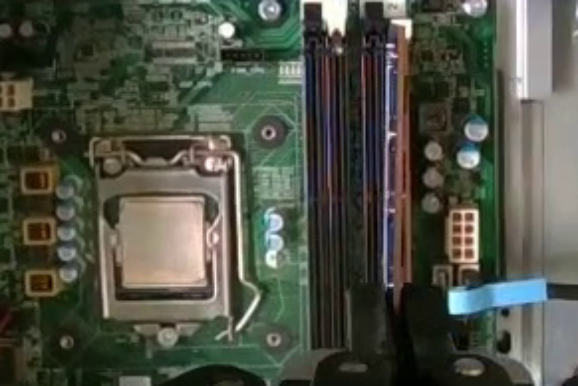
- Is the claim 'the processor socket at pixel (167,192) is not on the left side of the photo' correct?
- no
- Which side should I shove the processor socket from, left or right, so it slides out of the frame across the closer side edge?
- right
